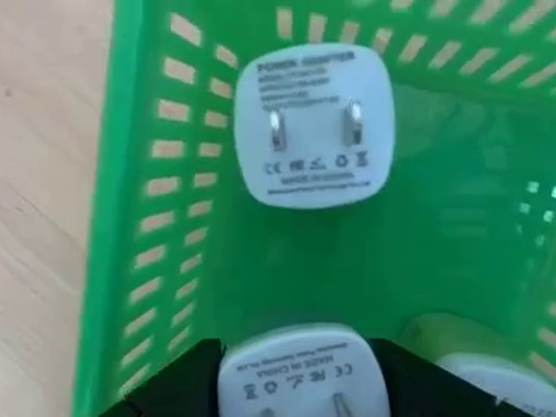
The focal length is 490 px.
the white adapter @ (315, 97) depth from viewpoint = 3.4 inches.
width of the white adapter @ (315, 97) = 1.1 inches.
